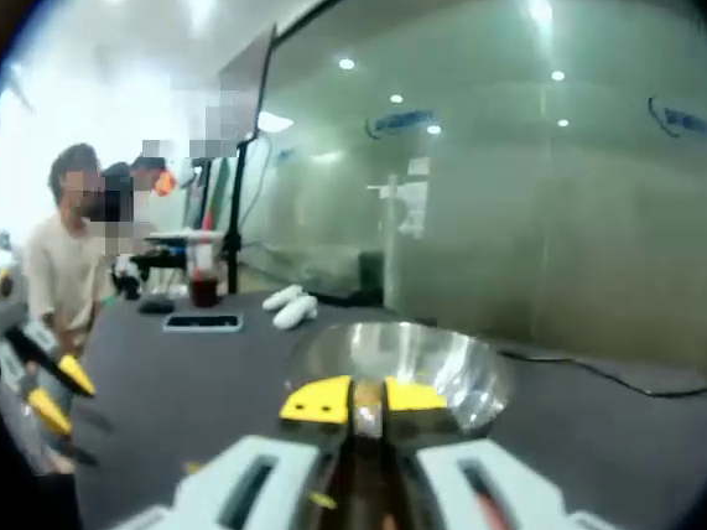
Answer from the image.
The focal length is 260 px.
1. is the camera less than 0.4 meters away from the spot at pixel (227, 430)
Yes
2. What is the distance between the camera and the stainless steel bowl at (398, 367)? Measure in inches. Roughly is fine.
10
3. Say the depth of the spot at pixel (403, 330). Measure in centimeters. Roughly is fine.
29
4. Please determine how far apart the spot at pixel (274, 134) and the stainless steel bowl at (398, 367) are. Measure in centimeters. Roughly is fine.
129
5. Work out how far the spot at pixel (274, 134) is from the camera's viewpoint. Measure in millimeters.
1178
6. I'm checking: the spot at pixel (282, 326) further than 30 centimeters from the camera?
Yes
